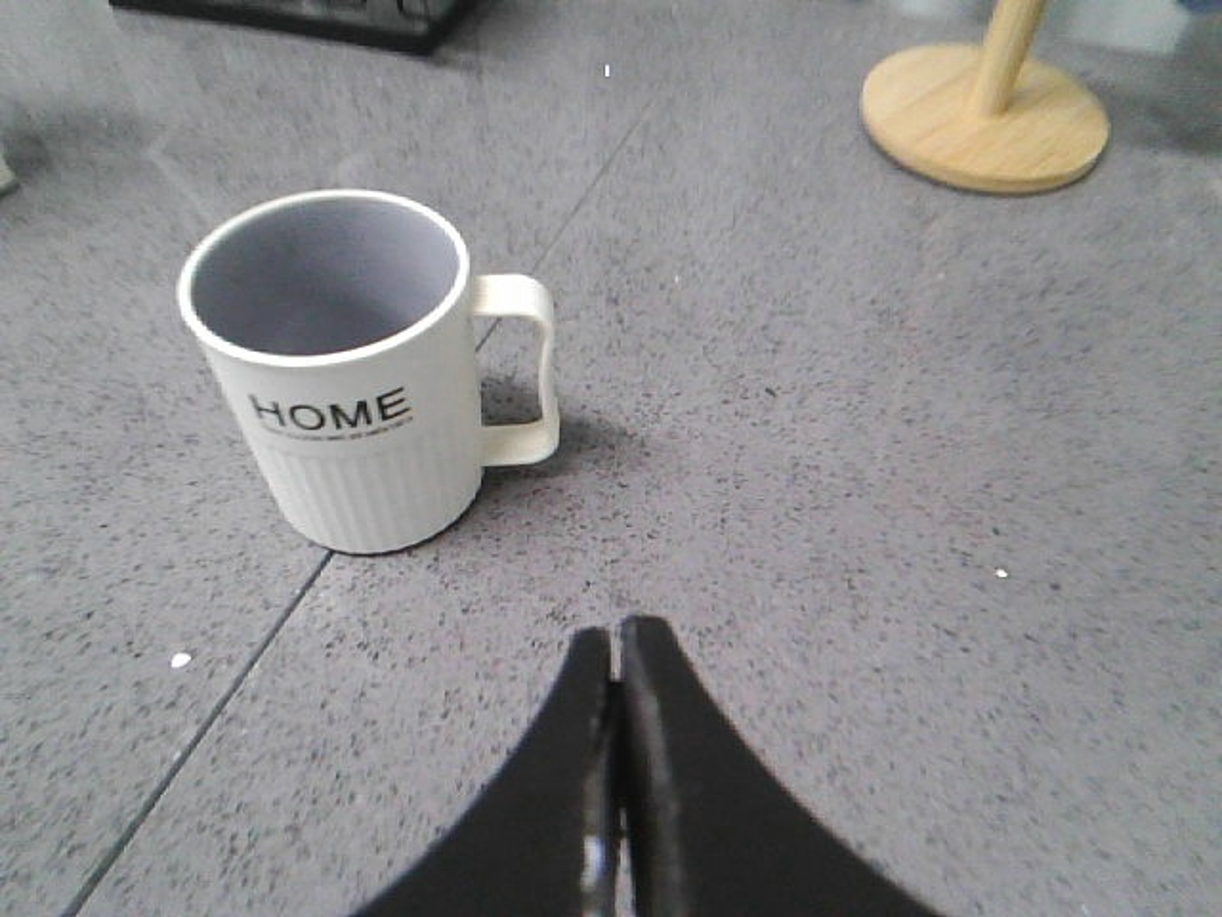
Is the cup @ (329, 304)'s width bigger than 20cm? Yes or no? No
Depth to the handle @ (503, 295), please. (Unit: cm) 28.6cm
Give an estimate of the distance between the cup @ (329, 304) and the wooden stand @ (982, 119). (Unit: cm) 36.4cm
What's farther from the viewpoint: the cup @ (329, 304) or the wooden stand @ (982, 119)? The wooden stand
